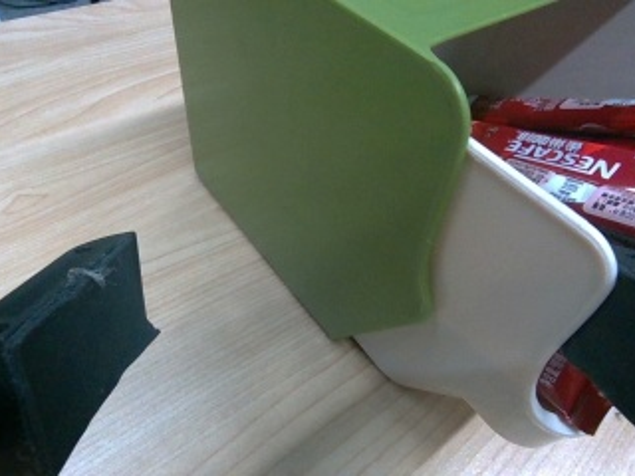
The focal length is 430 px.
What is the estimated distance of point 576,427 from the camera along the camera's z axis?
10.2 cm

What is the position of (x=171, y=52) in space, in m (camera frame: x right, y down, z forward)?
(-0.105, -0.133, 0.306)

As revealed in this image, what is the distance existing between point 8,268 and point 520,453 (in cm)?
22.7

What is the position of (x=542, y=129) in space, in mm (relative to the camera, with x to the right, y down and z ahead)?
(84, -40, 161)

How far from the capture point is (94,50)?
0.30 m

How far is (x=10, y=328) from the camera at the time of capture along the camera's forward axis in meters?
0.06

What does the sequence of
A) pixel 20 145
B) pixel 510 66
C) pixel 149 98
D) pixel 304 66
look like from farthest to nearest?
pixel 149 98 → pixel 20 145 → pixel 510 66 → pixel 304 66

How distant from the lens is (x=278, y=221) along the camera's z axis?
0.17m

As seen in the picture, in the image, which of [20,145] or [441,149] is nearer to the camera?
[441,149]

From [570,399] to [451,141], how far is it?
0.212 ft

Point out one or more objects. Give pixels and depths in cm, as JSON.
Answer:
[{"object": "white tray", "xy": [501, 298], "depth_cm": 8.6}, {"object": "green cover", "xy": [304, 149], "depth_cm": 13.3}, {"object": "sachets", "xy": [620, 179], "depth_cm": 11.4}]

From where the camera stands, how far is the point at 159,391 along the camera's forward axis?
0.539ft

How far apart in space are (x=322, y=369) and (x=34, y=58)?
0.925ft

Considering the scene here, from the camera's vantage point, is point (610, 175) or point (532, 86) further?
point (532, 86)

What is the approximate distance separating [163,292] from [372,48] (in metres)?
0.14

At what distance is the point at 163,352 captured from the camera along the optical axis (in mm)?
173

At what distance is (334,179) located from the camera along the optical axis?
12.7cm

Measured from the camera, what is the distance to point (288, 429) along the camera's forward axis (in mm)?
161
